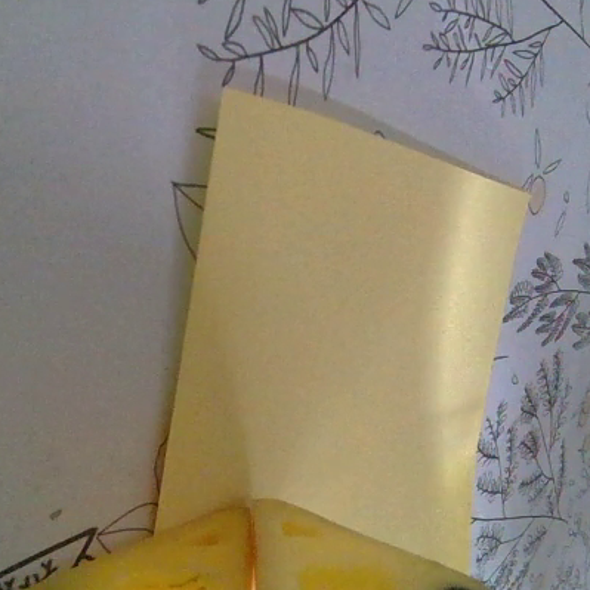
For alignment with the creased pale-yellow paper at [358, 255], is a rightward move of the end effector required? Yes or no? Yes
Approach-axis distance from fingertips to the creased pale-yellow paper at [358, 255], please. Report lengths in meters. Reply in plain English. 0.022 metres forward.
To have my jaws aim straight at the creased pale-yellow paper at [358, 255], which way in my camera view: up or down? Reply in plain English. The answer is up.
